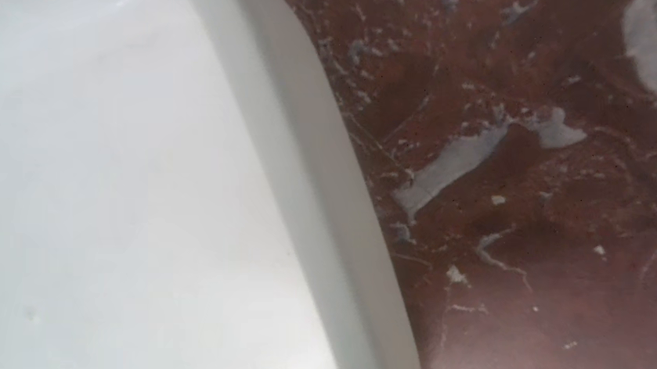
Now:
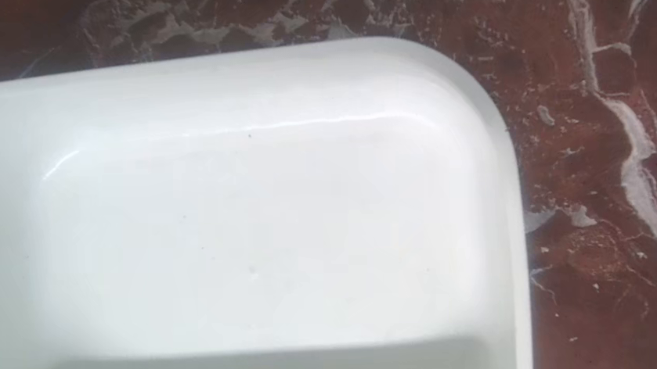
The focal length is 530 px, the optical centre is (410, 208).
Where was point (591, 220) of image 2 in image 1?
[576, 131]
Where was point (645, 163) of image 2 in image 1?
out of view
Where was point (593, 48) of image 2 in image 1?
out of view
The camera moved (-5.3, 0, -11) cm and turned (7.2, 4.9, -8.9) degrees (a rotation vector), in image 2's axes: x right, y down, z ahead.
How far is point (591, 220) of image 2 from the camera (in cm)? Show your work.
Match in image 1: (576, 131)
Lens distortion: small
Corrected for the turn = (576, 131) rotated by (-7.2, -4.9, 8.9) degrees = (531, 221)
Shift in x = 531 - 591 = -60 px
Pixels from centre = 531 - 410 = 121 px
Depth = (focal length * move right - pixels from centre * move ahead) / shift = (530 * (-5.3) - 121 * (-11)) / (-60) = (-2809 - (-1331)) / (-60) = -1478 / (-60) = 24.6 cm
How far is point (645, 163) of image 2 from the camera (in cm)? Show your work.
Match in image 1: out of view, so can't triangulate
Estimated depth ≈ 24.0 cm
